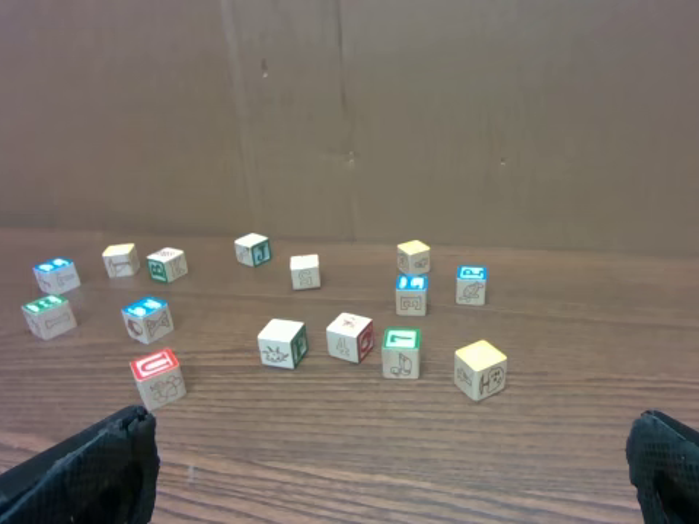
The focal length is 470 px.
Prompt: Hauling the pale cube near (156,368) over to the blue-topped cube near (471,274), which side of the pale cube near (156,368) is the trailing side, right or left?
Response: left

Prompt: Would pulling the pale cube near (156,368) toward the blue-topped cube near (471,274) mean dragging it to the left in the image?
Response: no

